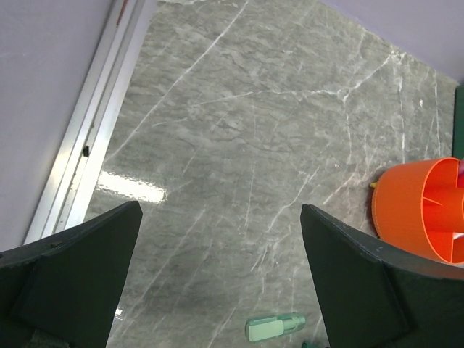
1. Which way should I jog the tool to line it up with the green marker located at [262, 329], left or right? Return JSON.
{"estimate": "right"}
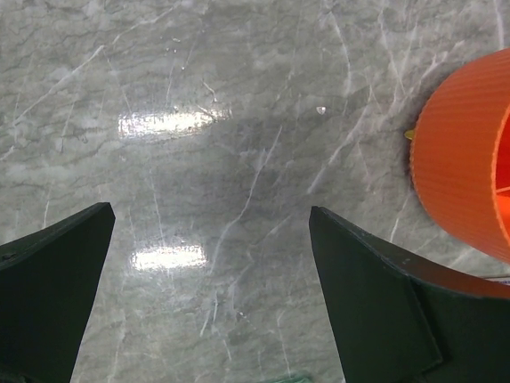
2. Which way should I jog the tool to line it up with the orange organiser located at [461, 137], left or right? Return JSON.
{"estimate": "right"}
